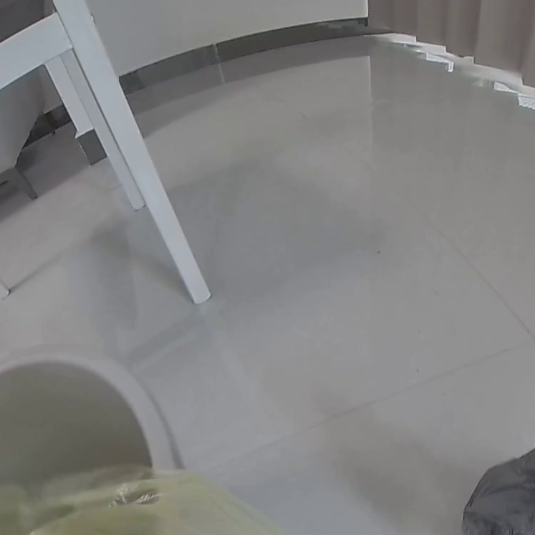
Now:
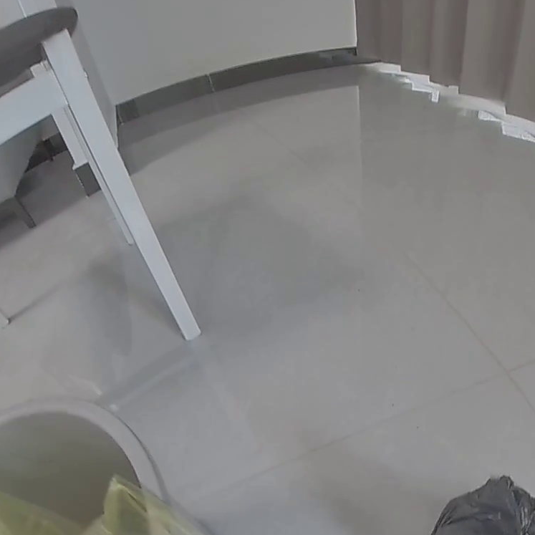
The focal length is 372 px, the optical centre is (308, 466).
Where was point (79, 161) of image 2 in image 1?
[82, 128]
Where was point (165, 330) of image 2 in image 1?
[172, 295]
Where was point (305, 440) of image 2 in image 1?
[325, 407]
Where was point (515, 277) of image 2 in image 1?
out of view
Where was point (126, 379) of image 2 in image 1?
[132, 346]
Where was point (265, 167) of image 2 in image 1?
[276, 133]
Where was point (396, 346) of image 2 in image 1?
[420, 310]
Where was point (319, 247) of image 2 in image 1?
[335, 210]
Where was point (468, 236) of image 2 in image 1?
[490, 202]
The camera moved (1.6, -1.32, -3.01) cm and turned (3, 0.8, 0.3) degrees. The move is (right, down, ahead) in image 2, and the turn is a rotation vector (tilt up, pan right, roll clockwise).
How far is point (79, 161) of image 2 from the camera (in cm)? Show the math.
In image 1: (82, 128)
Lens distortion: too large to triangulate
Depth by eye ≈ 75.0 cm
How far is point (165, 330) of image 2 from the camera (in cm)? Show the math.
In image 1: (172, 295)
Lens distortion: too large to triangulate
Depth by eye ≈ 55.4 cm
